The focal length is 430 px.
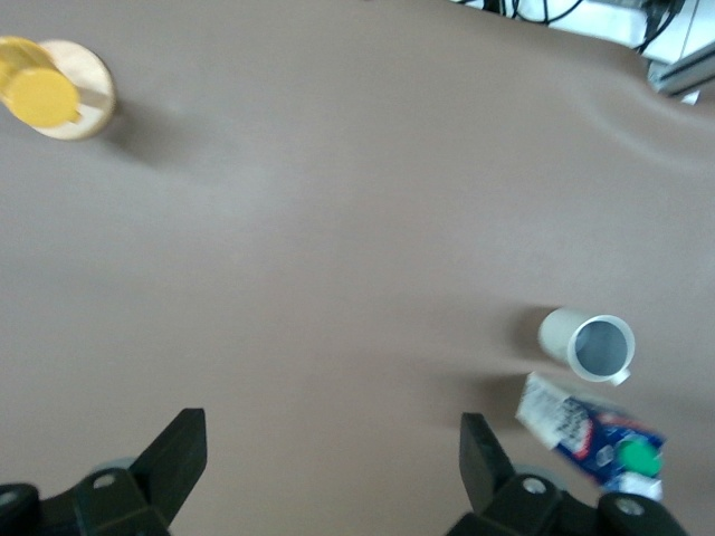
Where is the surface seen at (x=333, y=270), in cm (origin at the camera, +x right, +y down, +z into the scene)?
(-4.0, -0.3, 62.7)

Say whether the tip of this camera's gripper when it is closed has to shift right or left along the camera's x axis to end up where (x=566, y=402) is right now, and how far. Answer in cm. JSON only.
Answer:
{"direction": "right", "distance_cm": 27.3}

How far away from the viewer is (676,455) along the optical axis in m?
0.662

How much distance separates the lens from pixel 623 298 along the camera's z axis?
2.109ft

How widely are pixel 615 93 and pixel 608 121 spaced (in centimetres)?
4.1

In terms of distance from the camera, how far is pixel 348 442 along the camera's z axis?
64.4 centimetres

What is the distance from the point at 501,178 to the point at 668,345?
0.362 metres

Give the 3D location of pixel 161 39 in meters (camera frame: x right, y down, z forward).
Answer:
(-0.278, -0.325, 0.597)

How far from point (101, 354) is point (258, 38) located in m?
0.505

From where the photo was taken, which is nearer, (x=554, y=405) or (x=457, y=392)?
(x=554, y=405)

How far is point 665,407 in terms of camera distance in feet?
2.153

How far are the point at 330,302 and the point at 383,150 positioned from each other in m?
0.231

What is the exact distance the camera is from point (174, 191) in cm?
61.3

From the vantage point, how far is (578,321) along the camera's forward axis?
1.862ft

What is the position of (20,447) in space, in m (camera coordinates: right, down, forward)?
(-0.497, 0.255, 0.628)

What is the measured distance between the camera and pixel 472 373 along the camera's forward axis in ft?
2.110

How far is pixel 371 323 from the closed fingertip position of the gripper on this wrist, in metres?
0.470

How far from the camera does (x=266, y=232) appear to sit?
2.035ft

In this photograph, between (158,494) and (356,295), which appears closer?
(158,494)

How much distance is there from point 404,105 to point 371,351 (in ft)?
1.170

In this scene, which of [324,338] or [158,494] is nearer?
[158,494]

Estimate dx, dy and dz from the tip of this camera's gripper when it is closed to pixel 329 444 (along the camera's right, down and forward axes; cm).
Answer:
(-3.7, 19.4, 47.9)

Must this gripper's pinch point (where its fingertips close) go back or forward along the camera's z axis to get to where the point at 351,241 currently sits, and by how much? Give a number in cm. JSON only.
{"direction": "forward", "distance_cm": 46.0}

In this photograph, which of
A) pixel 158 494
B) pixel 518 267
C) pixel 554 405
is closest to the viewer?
pixel 158 494

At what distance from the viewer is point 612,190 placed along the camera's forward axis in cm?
63.1

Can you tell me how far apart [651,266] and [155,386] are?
2.477 ft

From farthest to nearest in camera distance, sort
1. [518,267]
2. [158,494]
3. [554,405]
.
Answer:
[518,267] > [554,405] > [158,494]
